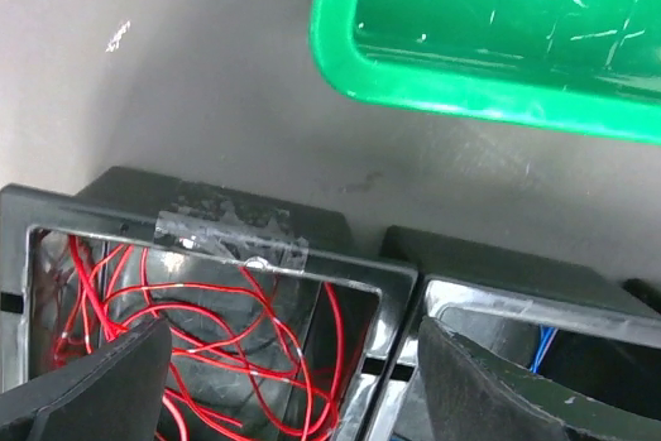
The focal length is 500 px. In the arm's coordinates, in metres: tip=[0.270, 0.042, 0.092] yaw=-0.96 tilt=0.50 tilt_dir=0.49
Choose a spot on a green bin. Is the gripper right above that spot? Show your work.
Green bin: at (556, 46)
Spot straight below the gripper: (281, 245)
Offset right in the picture ~ 0.108 m
Offset up in the picture ~ 0.082 m
Picture right, in the arm's axes = (cos(yaw), sin(yaw)) = (cos(-0.96), sin(-0.96)) = (0.574, -0.819)
Picture up, in the arm's axes = (-sin(yaw), cos(yaw)) = (0.819, 0.574)
Move = offset right * picture right + offset up * picture up = 0.108 * (0.574, -0.819) + 0.082 * (0.819, 0.574) = (0.129, -0.041) m
Target = tip + move = (0.270, 0.042) + (0.129, -0.041) = (0.399, 0.001) m
Distance to move = sqrt(0.129**2 + (-0.041)**2) = 0.135 m
Lined up (within 0.02 m)? 0.135 >= 0.02, so no
